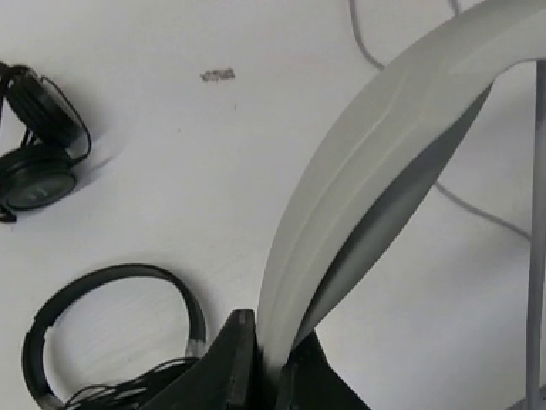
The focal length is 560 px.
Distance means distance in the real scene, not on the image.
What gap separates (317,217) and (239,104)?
441mm

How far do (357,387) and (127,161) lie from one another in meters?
0.29

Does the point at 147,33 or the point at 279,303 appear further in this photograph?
the point at 147,33

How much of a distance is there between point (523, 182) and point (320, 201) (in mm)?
426

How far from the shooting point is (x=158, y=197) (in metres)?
0.52

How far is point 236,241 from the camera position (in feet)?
1.63

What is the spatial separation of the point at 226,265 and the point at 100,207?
133 millimetres

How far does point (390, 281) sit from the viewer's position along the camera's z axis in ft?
1.54

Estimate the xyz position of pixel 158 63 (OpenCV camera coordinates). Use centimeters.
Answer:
(-10.8, -13.3, 55.3)

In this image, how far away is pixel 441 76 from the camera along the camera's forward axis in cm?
9.4

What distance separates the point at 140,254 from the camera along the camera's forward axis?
508 mm

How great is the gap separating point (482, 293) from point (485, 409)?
95mm

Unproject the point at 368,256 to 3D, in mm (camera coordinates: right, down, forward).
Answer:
(19, 10, 110)

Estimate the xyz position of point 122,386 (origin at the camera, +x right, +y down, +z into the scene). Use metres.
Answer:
(-0.116, 0.141, 0.426)

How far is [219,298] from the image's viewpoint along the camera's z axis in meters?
0.49

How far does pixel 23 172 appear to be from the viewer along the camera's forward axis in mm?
476

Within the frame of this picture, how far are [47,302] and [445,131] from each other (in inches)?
17.81

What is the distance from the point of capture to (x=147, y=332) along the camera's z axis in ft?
1.60

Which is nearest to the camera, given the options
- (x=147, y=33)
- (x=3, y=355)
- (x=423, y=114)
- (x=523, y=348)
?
(x=423, y=114)

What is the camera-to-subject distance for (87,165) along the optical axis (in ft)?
1.76

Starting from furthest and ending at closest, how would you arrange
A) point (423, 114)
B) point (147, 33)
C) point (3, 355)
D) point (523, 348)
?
point (147, 33), point (3, 355), point (523, 348), point (423, 114)

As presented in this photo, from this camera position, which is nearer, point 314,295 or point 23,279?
point 314,295

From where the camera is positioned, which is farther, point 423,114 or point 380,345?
point 380,345
